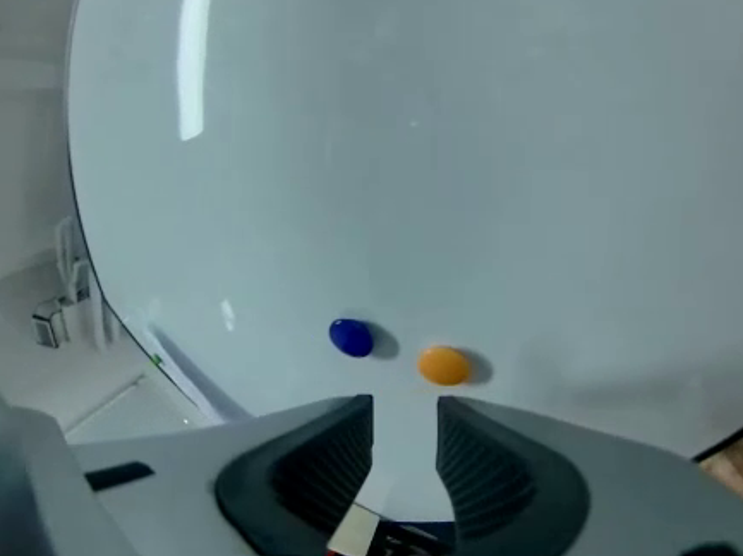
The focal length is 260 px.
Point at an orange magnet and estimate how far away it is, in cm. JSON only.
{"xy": [443, 362], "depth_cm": 14.2}
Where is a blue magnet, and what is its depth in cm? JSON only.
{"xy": [352, 338], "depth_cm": 14.6}
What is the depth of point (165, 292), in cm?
23.6
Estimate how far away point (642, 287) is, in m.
0.090
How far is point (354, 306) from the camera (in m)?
0.146
